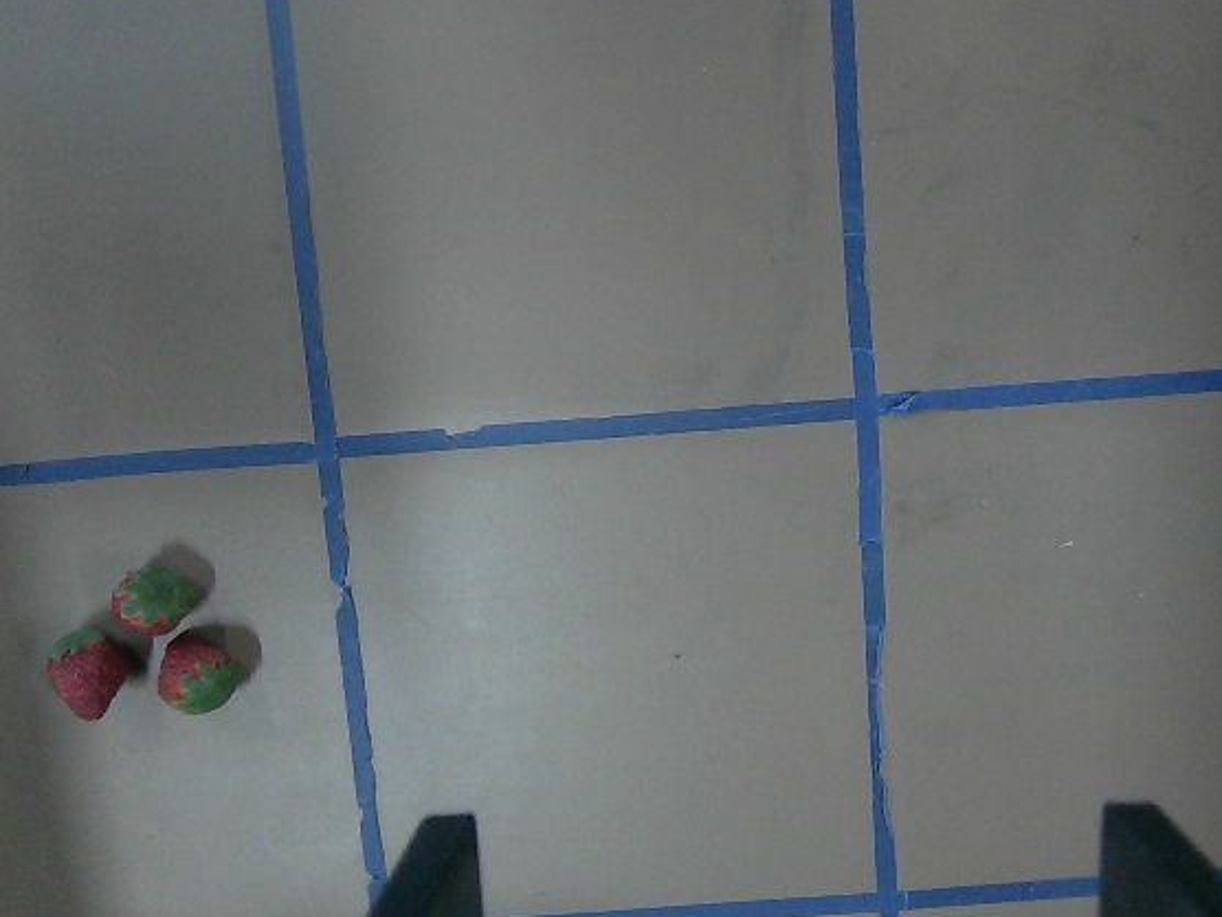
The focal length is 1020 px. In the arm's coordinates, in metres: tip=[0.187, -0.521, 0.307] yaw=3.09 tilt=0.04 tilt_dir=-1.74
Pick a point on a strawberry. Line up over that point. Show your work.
Strawberry: at (91, 665)
Going straight down, the gripper lands at: (737, 548)
Error right in the picture ≈ -0.286 m
Error up in the picture ≈ -0.043 m
Picture right, in the arm's axes = (cos(yaw), sin(yaw)) = (cos(3.09), sin(3.09)) = (-0.999, 0.052)
Picture up, in the arm's axes = (-sin(yaw), cos(yaw)) = (-0.052, -0.999)
Move = error right × picture right + error up × picture up = -0.286 × (-0.999, 0.052) + (-0.043) × (-0.052, -0.999) = (0.288, 0.028) m
New position = tip + move = (0.187, -0.521) + (0.288, 0.028) = (0.475, -0.493) m
Length of the move = √(0.288² + 0.028²) = 0.289 m
Lined up to begin with (within 0.02 m)? 0.289 ≥ 0.02, so no
